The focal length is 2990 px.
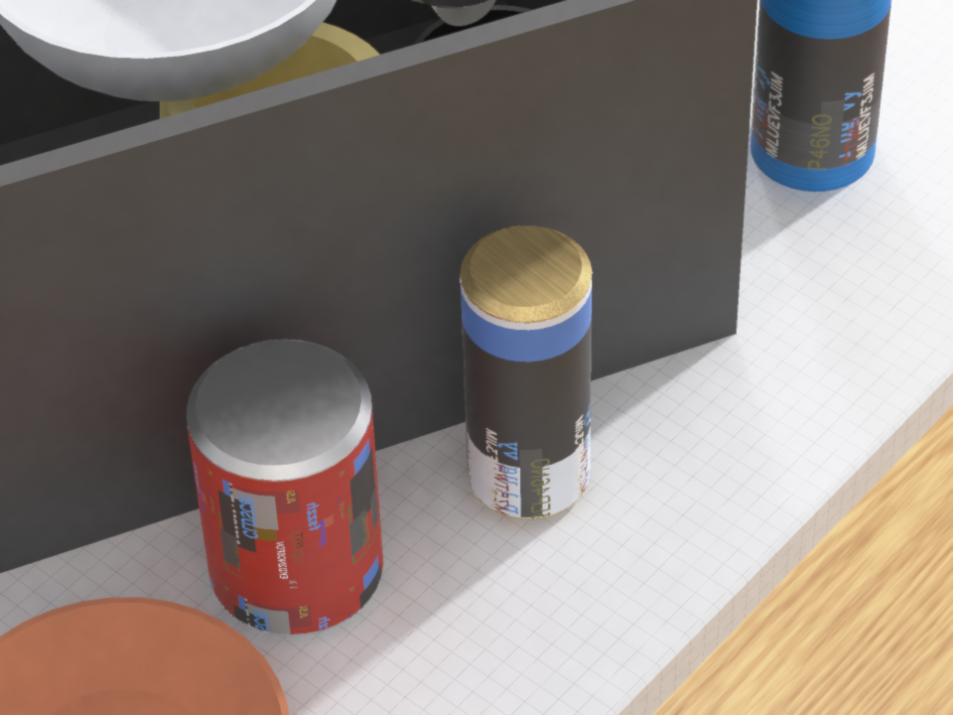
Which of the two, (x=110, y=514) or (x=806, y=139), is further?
(x=806, y=139)

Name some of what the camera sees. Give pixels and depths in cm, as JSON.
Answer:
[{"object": "can", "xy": [287, 486], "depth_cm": 117.1}]

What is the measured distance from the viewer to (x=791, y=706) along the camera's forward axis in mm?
2198

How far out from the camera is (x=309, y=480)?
3.845 feet

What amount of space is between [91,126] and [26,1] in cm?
19.9

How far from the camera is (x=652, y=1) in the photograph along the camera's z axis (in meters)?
1.184

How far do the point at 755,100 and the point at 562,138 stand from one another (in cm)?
21.0

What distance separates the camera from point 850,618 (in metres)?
2.251

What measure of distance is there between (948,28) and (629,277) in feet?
0.936

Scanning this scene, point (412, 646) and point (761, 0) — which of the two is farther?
point (761, 0)

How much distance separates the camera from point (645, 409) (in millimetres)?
1328

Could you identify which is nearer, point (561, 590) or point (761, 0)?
point (561, 590)

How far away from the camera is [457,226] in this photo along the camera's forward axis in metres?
1.232

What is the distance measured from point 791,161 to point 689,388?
137mm

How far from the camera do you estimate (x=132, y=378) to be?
1221mm

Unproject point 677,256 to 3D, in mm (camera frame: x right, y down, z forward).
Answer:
(87, -44, 1302)

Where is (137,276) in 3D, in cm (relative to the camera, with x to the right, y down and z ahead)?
(-13.4, -3.2, 118.0)

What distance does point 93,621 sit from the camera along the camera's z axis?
123.1cm
